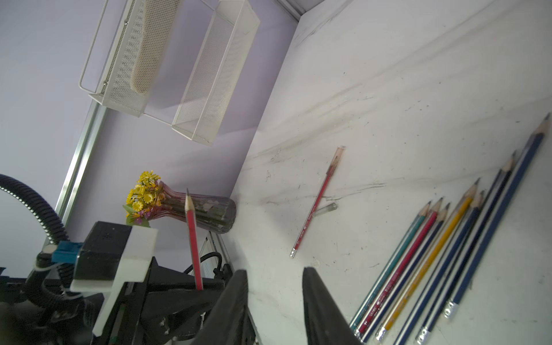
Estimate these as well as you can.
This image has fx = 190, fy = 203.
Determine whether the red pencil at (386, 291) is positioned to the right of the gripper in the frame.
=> yes
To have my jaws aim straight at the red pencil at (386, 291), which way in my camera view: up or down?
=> down
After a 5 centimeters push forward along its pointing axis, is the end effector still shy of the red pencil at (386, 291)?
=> yes
